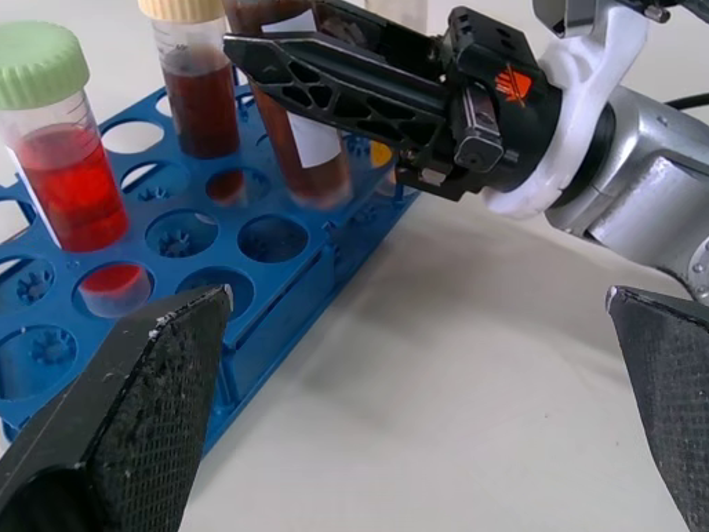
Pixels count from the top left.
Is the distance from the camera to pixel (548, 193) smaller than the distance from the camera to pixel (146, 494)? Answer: No
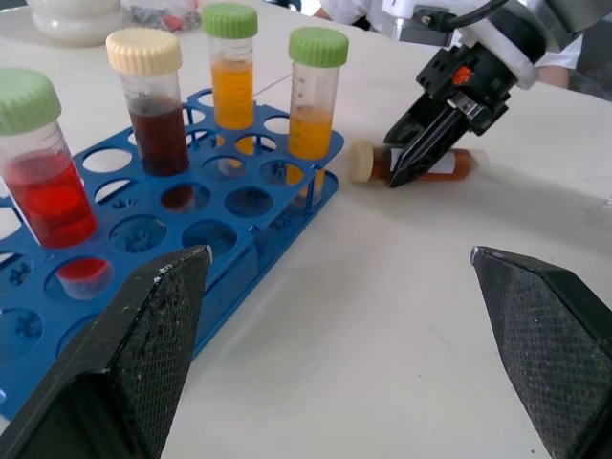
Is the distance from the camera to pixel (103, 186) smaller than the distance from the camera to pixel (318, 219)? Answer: Yes
